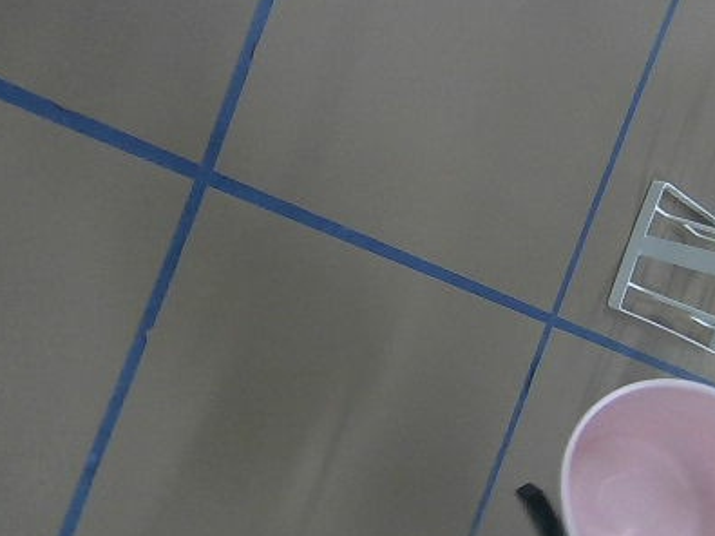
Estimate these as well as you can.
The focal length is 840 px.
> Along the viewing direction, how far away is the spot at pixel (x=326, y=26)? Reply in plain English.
The distance from the camera to the spot at pixel (x=326, y=26) is 54.3 cm.
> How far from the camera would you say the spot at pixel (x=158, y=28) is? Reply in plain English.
Along the camera's viewing axis, the spot at pixel (x=158, y=28) is 47.1 cm out.
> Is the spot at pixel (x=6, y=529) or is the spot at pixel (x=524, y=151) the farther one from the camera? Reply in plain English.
Of the spot at pixel (x=6, y=529) and the spot at pixel (x=524, y=151), the more distant from the viewpoint is the spot at pixel (x=524, y=151).
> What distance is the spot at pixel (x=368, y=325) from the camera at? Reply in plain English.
The spot at pixel (x=368, y=325) lies at roughly 63.2 cm from the camera.
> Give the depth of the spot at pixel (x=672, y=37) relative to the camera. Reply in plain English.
Seen from the camera, the spot at pixel (x=672, y=37) lies at a depth of 78.9 cm.
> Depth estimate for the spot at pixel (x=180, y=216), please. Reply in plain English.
From where the picture was taken, the spot at pixel (x=180, y=216) is about 51.0 cm away.
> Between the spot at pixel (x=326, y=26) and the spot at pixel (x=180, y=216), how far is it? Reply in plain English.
Taking depth into account, the spot at pixel (x=180, y=216) and the spot at pixel (x=326, y=26) are 15.7 cm apart.
